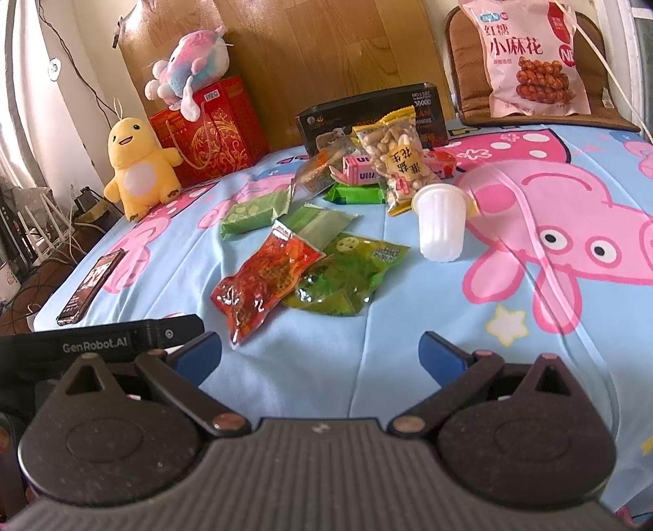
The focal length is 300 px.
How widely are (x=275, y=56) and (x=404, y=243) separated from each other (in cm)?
52.8

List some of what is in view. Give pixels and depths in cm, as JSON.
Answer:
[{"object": "red packet", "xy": [265, 278], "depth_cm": 22.0}, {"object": "peanut bag", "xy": [398, 157], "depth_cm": 24.2}, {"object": "green wafer pack", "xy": [253, 213], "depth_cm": 30.8}, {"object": "pink carton", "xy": [359, 174], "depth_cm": 26.8}, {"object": "green pickle packet", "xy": [350, 269], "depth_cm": 21.0}, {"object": "white jelly cup", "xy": [441, 225], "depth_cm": 18.9}]

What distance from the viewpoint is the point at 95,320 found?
0.963 ft

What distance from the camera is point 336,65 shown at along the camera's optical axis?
0.508 metres

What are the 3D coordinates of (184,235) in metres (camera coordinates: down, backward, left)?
(-0.039, -0.387, 0.184)

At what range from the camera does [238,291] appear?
223 millimetres

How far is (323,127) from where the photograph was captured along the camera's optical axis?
15.11 inches

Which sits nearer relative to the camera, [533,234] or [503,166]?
[533,234]

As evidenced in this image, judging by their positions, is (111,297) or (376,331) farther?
(111,297)

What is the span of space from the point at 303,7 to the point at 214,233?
1.560 ft

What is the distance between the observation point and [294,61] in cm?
52.0

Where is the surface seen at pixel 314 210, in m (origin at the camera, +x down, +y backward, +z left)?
(-0.047, -0.269, 0.004)

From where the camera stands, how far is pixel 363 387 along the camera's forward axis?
5.87 inches

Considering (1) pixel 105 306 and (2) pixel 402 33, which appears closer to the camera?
(1) pixel 105 306

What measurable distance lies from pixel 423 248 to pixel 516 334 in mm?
85

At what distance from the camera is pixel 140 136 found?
492 mm

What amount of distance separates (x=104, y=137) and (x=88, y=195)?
0.585ft

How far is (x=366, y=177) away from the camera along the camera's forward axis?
0.272m
